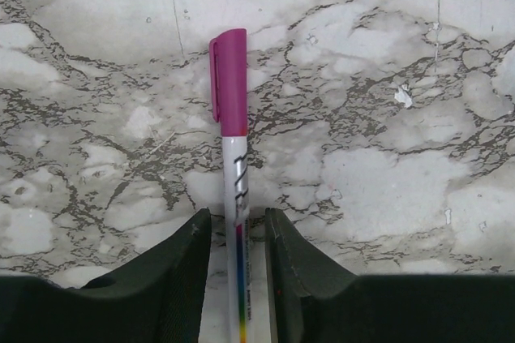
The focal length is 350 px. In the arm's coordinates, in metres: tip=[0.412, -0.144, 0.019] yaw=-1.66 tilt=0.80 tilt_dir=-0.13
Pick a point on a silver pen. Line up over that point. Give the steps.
Silver pen: pixel (235, 184)
Spot straight below the gripper: (238, 216)
Offset right in the picture ≈ -0.001 m
Offset up in the picture ≈ 0.014 m
Picture right, in the arm's axes = (cos(yaw), sin(yaw)) = (cos(-1.66), sin(-1.66)) = (-0.089, -0.996)
Picture up, in the arm's axes = (-sin(yaw), cos(yaw)) = (0.996, -0.089)
Move = offset right × picture right + offset up × picture up = -0.001 × (-0.089, -0.996) + 0.014 × (0.996, -0.089) = (0.014, 0.000) m
Goal = tip + move = (0.412, -0.144) + (0.014, 0.000) = (0.426, -0.144) m
Distance to move = √(0.014² + 0.000²) = 0.014 m
Lined up before moving (within 0.02 m)? 0.014 < 0.02, so yes
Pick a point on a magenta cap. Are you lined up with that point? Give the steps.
Magenta cap: pixel (229, 83)
Spot straight below the gripper: (238, 216)
Offset right in the picture ≈ -0.003 m
Offset up in the picture ≈ 0.053 m
Picture right, in the arm's axes = (cos(yaw), sin(yaw)) = (cos(-1.66), sin(-1.66)) = (-0.089, -0.996)
Picture up, in the arm's axes = (-sin(yaw), cos(yaw)) = (0.996, -0.089)
Move = offset right × picture right + offset up × picture up = -0.003 × (-0.089, -0.996) + 0.053 × (0.996, -0.089) = (0.053, -0.002) m
Goal = tip + move = (0.412, -0.144) + (0.053, -0.002) = (0.465, -0.146) m
Distance to move = √(0.053² + (-0.002)²) = 0.053 m
Lined up (within 0.02 m)? 0.053 ≥ 0.02, so no
